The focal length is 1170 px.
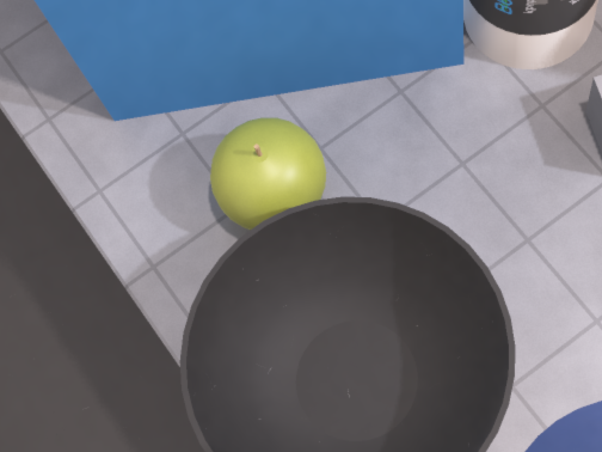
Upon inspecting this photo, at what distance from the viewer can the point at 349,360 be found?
2.020ft

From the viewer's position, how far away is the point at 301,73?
0.658 m

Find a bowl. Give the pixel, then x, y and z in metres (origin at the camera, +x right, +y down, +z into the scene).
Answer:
(348,360), at (0.025, 0.071, 0.616)

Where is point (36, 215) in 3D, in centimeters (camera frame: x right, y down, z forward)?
(-32.0, -1.2, 144.2)

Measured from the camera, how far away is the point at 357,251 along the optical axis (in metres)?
0.613

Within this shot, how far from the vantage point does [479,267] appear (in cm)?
56.4

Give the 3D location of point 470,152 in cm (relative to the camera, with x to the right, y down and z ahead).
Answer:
(9.4, -4.1, 65.1)

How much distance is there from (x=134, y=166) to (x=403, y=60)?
16.4 centimetres

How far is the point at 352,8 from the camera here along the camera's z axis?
599 mm

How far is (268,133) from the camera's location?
610 mm

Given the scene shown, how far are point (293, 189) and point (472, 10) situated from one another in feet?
0.476

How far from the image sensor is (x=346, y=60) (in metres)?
0.649

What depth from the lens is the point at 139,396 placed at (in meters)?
1.349
